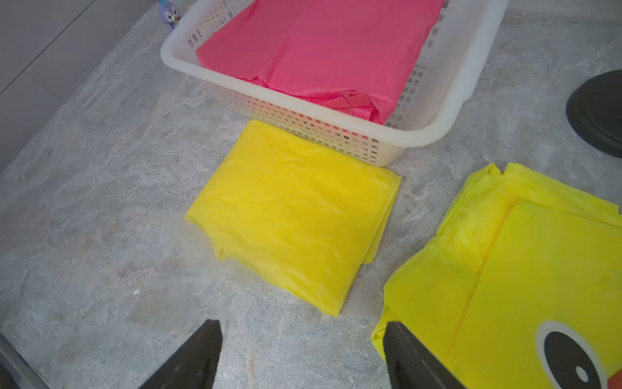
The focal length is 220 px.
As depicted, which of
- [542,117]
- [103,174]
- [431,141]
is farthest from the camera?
[103,174]

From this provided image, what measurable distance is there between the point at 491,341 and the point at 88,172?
2.008 ft

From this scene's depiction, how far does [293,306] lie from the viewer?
249 mm

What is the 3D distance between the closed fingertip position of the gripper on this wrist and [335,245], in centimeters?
15.9

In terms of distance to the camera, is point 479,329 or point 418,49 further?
point 418,49

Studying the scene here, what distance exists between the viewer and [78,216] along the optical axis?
361 millimetres

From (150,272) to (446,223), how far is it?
1.236 feet

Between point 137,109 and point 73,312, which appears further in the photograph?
point 137,109

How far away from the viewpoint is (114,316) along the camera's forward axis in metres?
0.286

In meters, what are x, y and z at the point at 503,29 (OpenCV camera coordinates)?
(0.306, -0.246, 0.332)

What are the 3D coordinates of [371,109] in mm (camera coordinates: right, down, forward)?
(64, -82, 204)

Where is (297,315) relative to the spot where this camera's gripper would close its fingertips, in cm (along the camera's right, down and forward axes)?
(-0.7, 6.8, 14.9)

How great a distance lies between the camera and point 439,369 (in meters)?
0.066

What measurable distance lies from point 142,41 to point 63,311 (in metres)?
0.558

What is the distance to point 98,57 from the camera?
568 mm

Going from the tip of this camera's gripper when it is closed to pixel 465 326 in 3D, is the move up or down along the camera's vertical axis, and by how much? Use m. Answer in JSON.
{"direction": "down", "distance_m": 0.053}

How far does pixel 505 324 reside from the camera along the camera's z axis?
18.9 cm

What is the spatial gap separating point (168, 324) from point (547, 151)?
49.6cm

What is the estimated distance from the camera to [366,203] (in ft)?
0.855

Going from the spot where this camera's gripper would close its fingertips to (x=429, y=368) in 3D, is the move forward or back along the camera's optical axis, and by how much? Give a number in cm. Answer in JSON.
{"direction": "back", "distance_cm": 3.0}

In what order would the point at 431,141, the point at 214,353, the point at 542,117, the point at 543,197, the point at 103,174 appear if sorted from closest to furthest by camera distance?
the point at 214,353, the point at 431,141, the point at 543,197, the point at 542,117, the point at 103,174

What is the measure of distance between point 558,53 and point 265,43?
0.400m

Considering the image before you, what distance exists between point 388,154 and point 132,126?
46.8cm

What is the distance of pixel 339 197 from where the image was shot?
26.9 cm

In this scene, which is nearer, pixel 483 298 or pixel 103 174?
pixel 483 298

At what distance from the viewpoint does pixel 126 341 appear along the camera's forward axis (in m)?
0.270

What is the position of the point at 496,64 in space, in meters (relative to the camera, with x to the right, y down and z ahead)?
(0.278, -0.185, 0.312)
